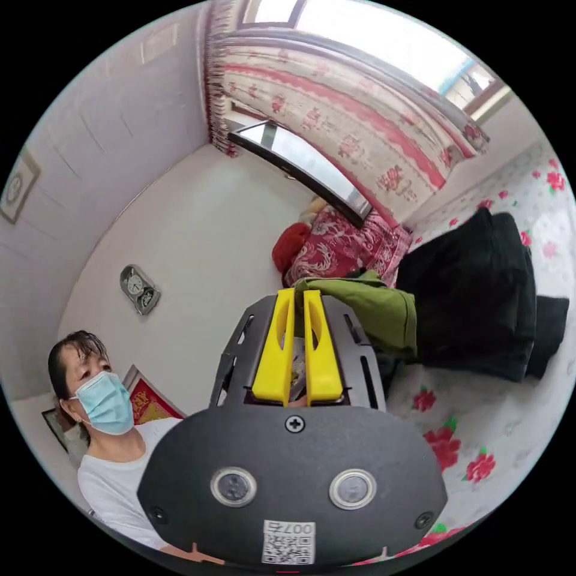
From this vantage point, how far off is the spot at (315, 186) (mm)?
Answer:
Approx. 1338 millimetres
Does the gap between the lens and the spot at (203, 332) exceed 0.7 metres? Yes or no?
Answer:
Yes
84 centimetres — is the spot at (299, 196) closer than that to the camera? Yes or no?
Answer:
No
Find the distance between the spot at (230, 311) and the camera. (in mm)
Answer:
Approx. 1699 millimetres
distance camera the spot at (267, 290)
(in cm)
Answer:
Approx. 179.6 centimetres
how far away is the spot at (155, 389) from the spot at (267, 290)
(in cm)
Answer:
Approx. 178.3 centimetres
